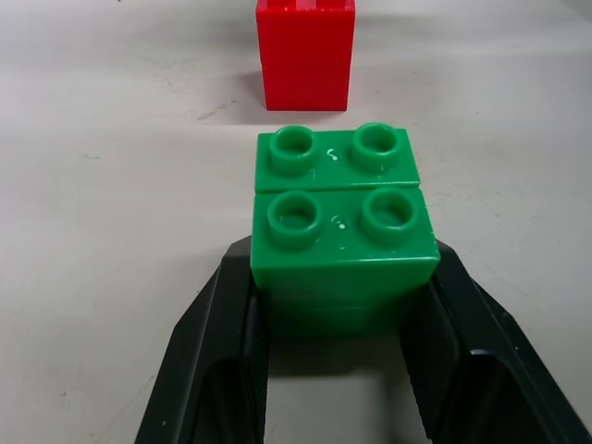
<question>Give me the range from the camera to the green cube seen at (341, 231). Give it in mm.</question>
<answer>68 millimetres.</answer>
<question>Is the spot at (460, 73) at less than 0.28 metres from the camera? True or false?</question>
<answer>True.</answer>
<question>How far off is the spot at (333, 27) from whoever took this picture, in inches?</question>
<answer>4.3 inches.</answer>
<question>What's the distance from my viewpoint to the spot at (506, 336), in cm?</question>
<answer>6.2 centimetres.</answer>
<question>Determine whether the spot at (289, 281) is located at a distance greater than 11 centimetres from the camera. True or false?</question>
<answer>False.</answer>
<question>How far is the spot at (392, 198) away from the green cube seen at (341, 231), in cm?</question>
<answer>1.2 centimetres.</answer>
